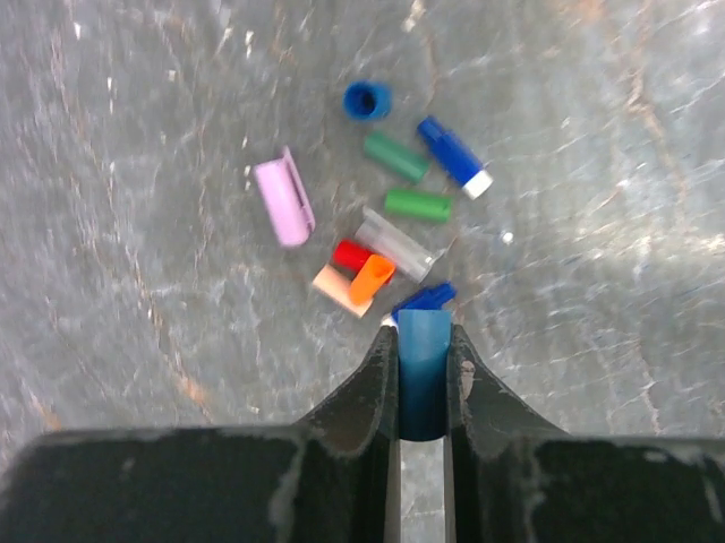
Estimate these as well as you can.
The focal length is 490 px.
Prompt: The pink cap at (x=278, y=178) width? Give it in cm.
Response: 1.9 centimeters

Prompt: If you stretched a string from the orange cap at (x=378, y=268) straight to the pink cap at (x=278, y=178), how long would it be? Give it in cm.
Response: 6.1 centimeters

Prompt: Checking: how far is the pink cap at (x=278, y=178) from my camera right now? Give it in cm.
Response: 22.1 centimeters

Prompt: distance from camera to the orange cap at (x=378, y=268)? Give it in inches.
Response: 9.2 inches

